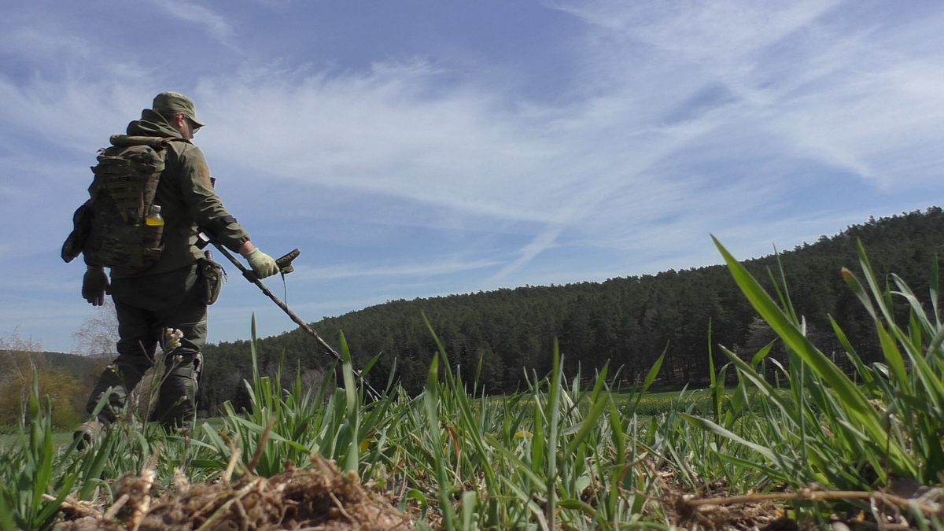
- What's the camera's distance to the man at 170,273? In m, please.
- About 3.95 m.
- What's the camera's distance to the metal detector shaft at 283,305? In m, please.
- About 4.00 m.
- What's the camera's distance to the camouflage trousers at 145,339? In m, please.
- About 4.05 m.
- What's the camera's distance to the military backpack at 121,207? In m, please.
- About 3.73 m.
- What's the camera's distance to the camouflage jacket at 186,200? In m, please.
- About 3.89 m.
